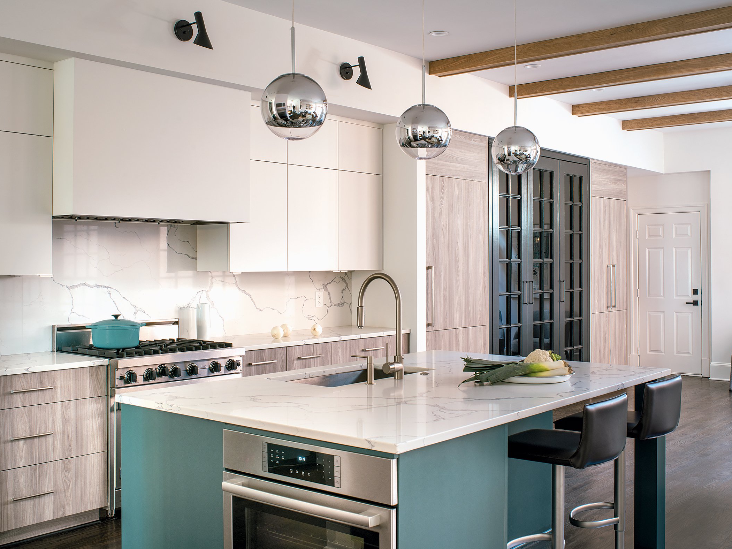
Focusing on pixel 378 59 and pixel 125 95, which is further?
pixel 378 59

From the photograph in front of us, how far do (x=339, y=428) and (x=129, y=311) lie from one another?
2.76 m

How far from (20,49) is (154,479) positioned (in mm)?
2269

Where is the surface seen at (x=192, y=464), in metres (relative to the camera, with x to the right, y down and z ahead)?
(-0.61, 0.66, 2.46)

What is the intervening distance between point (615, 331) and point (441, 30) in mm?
4879

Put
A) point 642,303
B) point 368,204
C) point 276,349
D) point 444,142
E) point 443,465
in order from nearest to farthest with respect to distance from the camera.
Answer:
point 443,465, point 444,142, point 276,349, point 368,204, point 642,303

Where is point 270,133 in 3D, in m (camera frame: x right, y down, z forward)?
(-0.63, -0.93, 4.64)

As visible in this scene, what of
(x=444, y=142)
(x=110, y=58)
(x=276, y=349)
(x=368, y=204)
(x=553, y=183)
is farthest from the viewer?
(x=553, y=183)

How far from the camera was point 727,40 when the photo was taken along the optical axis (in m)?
5.10

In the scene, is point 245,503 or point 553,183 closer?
point 245,503

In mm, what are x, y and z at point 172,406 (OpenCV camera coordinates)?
(-674, 459, 2450)

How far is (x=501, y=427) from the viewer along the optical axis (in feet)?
7.90

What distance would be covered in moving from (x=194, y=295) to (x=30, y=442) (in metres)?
1.56

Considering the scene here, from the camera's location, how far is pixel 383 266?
565 cm

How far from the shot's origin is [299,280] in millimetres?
5441

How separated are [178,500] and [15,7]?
8.00 feet

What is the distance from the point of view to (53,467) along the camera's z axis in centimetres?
352

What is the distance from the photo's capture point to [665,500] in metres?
4.08

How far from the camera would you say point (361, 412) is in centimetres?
228

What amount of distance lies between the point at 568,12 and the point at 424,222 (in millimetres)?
1837

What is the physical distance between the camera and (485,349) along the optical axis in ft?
20.1

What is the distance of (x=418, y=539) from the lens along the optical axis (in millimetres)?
1990
